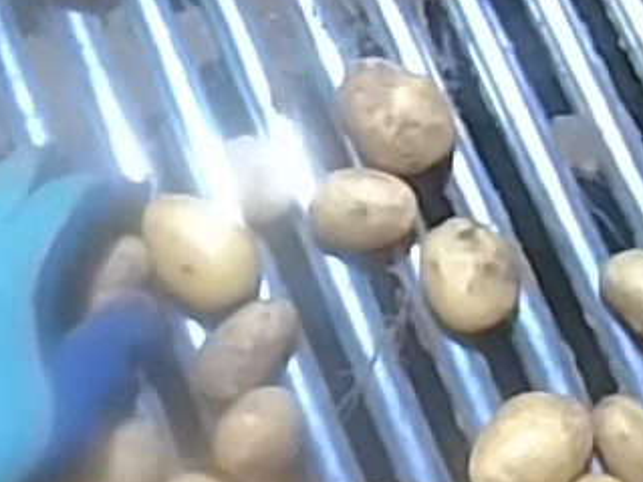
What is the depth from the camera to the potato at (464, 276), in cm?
46.0
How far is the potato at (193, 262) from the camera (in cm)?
46.6
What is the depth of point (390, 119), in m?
0.451
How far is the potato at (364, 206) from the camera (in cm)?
46.5
